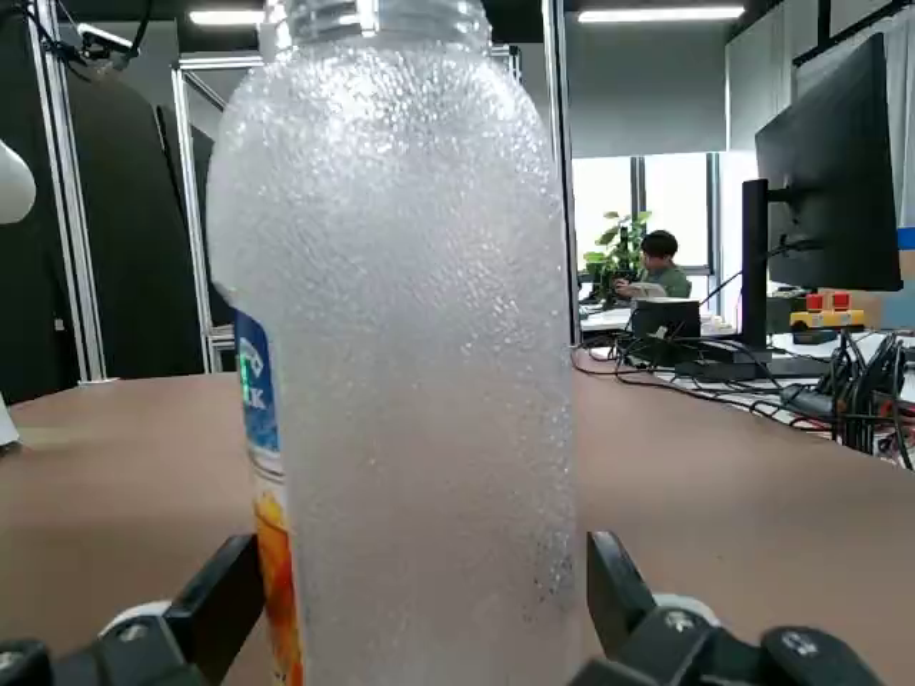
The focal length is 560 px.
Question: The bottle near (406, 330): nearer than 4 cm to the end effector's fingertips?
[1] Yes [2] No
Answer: [2] No

